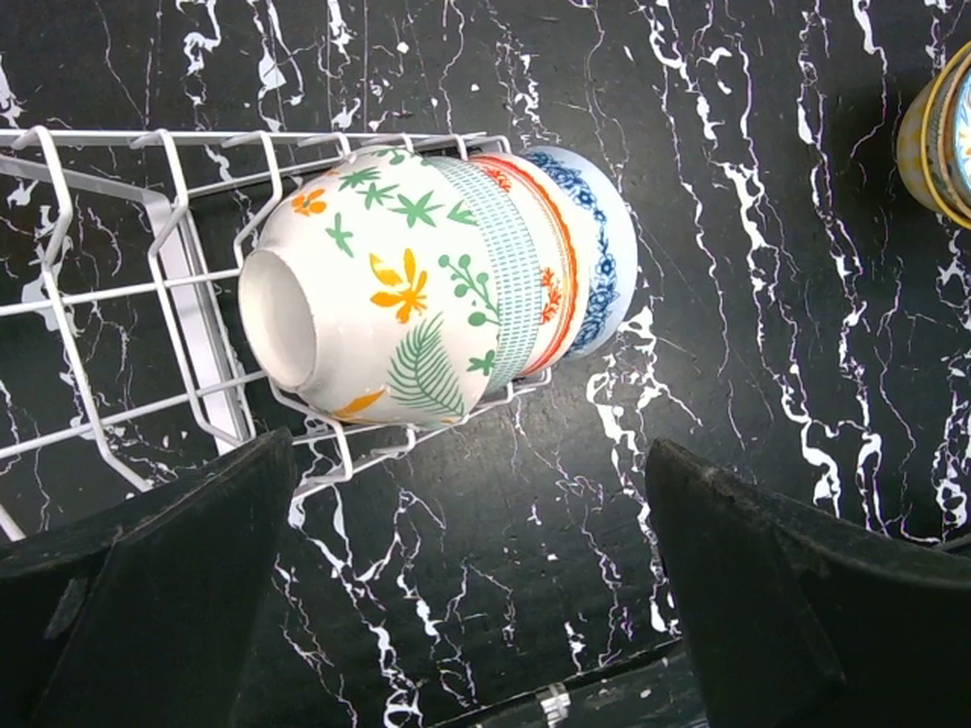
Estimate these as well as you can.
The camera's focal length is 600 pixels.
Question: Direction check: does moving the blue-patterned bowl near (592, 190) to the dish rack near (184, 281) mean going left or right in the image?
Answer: left

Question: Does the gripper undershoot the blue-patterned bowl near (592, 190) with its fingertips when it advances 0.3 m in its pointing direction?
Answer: no

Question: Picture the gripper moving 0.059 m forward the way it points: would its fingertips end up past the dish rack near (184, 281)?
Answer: no

